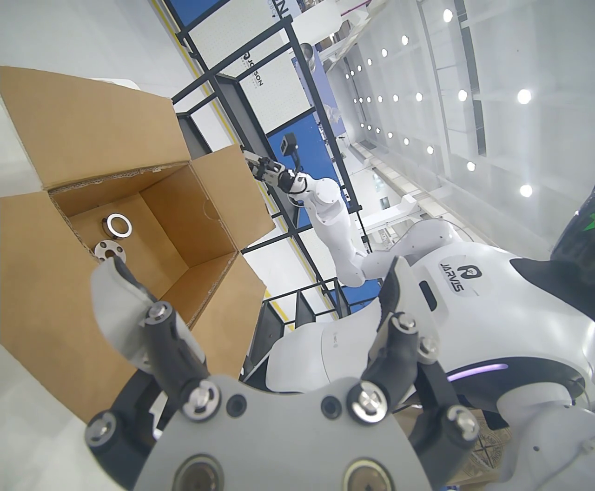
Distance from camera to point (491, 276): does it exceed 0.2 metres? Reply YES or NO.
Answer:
YES
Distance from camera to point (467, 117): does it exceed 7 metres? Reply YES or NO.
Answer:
NO
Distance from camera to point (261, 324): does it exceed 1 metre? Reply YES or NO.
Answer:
YES
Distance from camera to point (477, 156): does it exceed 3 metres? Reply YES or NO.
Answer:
YES
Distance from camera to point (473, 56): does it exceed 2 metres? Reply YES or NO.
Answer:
YES
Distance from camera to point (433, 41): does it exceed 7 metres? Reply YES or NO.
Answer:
NO
